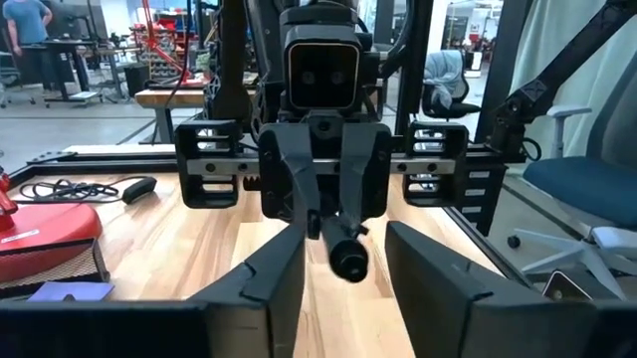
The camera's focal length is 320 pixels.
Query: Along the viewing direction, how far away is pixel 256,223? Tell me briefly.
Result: Roughly 466 millimeters.
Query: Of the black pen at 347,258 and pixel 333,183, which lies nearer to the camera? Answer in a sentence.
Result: The black pen at 347,258 is nearer.
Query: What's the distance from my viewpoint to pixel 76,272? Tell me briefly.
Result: 356 millimeters or so.
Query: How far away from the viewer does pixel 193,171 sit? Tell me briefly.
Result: Somewhere near 210 millimeters.
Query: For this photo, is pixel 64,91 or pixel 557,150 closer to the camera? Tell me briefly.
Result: Looks like pixel 557,150.
